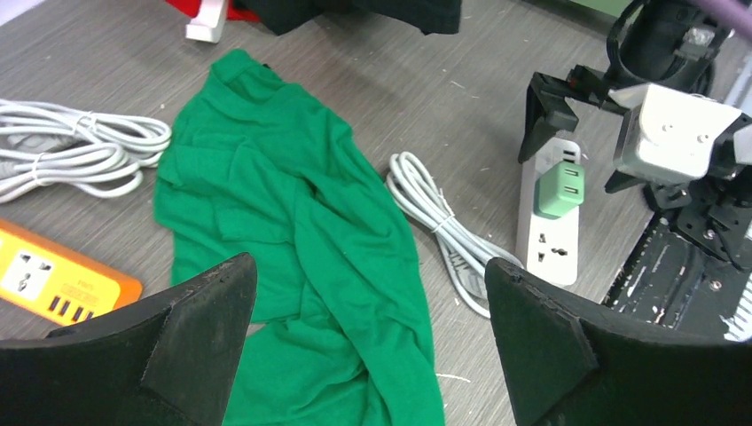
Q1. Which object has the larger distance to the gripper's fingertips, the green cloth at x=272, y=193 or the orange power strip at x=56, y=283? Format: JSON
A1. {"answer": "orange power strip"}

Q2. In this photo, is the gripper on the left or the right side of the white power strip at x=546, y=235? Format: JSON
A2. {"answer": "left"}

